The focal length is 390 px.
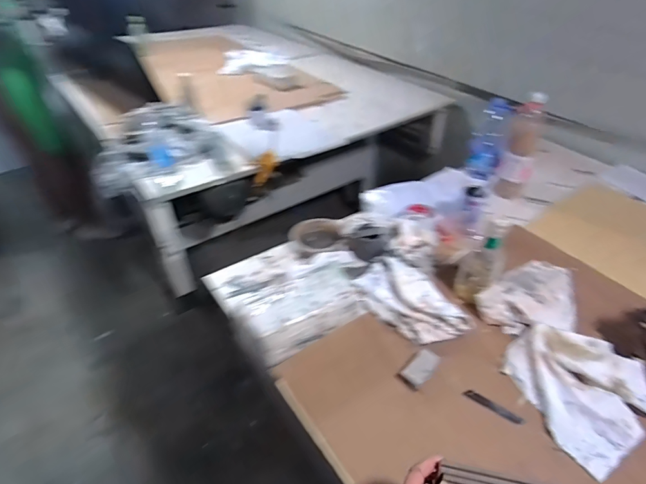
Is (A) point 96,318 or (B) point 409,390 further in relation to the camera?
(A) point 96,318

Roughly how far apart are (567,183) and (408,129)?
1148 mm

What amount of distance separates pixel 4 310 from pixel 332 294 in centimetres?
202.4

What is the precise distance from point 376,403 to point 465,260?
34.1cm

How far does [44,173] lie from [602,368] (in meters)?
2.641

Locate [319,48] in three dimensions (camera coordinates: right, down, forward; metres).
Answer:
(-0.014, -1.249, 2.497)

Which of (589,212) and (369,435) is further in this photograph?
(589,212)

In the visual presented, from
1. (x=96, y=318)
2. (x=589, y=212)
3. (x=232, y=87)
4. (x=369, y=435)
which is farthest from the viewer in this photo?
(x=232, y=87)

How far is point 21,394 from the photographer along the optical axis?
1889mm

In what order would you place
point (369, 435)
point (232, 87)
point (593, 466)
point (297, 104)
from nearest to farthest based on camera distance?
point (593, 466)
point (369, 435)
point (297, 104)
point (232, 87)

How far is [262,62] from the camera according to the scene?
2.166 metres

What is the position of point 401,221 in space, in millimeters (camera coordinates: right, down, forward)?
(195, -49, 923)

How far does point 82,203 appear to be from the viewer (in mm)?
2308

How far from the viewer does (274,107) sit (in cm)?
182.2

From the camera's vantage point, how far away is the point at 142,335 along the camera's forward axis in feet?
7.206

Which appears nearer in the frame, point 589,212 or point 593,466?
point 593,466

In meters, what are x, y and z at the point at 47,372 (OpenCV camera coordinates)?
(-1.308, 0.629, 1.984)

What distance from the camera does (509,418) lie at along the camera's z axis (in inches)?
24.01

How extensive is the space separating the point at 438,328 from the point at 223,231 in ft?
4.680

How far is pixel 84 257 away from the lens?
2170 millimetres

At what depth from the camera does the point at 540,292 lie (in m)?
0.776

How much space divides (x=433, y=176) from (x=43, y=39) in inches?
83.77

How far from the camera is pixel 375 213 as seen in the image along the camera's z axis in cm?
103.8
